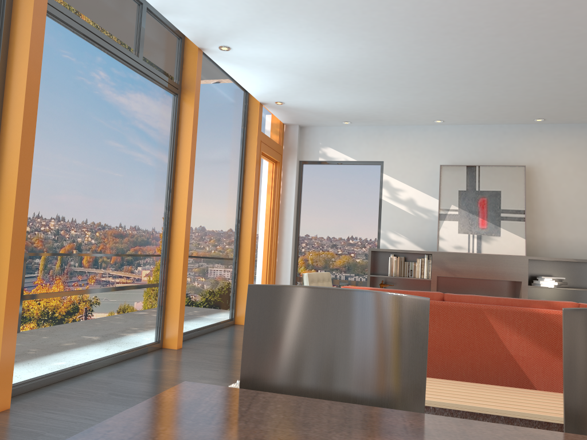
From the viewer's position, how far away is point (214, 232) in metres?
6.38

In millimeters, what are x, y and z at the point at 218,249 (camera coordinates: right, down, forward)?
(-961, 436, 6528)

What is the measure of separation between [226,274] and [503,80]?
13.7 feet

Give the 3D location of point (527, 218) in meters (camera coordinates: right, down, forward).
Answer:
(3.45, 0.04, 7.51)

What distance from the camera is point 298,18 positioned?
15.0 feet

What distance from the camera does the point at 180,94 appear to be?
17.6 ft

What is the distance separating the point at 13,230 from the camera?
10.2ft

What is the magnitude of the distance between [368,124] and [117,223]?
191 inches

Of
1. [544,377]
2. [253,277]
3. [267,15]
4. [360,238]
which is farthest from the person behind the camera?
[360,238]

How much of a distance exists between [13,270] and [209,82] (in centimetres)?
363

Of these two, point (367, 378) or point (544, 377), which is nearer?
point (367, 378)

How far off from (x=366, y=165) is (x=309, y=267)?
191 centimetres

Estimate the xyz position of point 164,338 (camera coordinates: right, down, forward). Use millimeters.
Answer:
(-1320, 1260, 5193)

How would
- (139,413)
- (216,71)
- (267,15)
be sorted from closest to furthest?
(139,413) < (267,15) < (216,71)

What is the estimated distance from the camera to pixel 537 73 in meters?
5.55

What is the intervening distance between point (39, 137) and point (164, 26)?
210cm

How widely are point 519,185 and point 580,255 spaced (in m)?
1.31

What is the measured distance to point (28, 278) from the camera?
348 centimetres

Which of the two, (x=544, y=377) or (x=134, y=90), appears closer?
(x=544, y=377)

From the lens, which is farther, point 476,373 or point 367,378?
point 476,373

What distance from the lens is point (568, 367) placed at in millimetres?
1145

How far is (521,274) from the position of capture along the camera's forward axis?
684 cm

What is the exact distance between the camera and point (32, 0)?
3.20m
